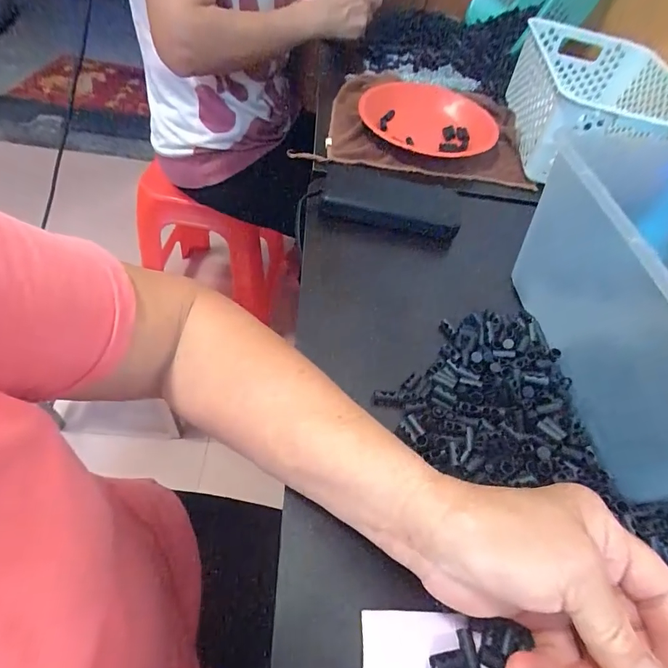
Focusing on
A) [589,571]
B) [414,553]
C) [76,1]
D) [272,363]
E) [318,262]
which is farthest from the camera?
[76,1]

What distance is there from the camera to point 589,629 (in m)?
0.18

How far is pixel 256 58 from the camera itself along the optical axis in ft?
2.35

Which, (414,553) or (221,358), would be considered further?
(221,358)

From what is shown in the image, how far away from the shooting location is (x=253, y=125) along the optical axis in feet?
2.70

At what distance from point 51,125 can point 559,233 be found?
2134 mm

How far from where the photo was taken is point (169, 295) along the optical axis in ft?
0.93

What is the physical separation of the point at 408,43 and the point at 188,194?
1.763ft

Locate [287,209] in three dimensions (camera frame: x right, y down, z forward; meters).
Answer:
(-0.102, -0.275, 0.914)

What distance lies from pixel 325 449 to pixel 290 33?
0.73 m

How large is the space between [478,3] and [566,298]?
107.1 centimetres

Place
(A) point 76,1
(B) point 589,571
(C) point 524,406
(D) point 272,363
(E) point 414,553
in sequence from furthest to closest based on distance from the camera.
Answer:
1. (A) point 76,1
2. (C) point 524,406
3. (D) point 272,363
4. (E) point 414,553
5. (B) point 589,571

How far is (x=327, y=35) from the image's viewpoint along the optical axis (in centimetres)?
71.6

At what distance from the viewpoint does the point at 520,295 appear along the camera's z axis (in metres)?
0.43

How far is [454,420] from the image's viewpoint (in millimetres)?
310

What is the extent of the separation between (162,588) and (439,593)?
0.23 m

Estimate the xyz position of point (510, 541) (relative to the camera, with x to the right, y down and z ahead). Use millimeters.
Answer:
(79, 93, 184)

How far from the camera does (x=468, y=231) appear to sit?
546 mm

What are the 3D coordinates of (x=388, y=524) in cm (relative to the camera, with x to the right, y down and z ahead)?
(2.8, 9.7, 21.0)

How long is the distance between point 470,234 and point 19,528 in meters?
0.53

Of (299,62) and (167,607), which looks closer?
(167,607)

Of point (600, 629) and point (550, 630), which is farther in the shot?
point (550, 630)

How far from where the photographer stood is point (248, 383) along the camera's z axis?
0.857 feet
